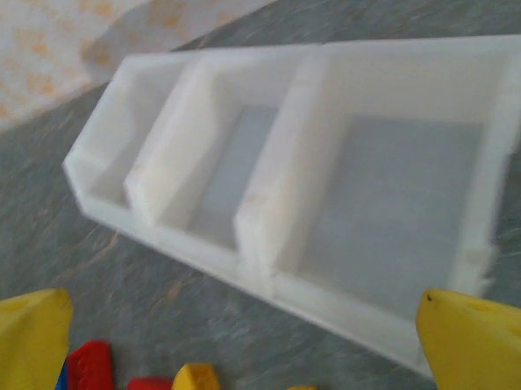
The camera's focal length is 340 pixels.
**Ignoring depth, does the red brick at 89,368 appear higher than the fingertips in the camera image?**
no

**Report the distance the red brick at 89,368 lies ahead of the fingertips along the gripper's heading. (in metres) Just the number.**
0.125

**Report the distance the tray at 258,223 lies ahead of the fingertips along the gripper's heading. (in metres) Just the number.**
0.106

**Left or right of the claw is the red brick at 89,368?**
left

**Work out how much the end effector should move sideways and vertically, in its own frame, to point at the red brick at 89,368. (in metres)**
0.135 to the left and 0.209 down

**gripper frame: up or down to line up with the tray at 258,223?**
down

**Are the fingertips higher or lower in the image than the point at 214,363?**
higher

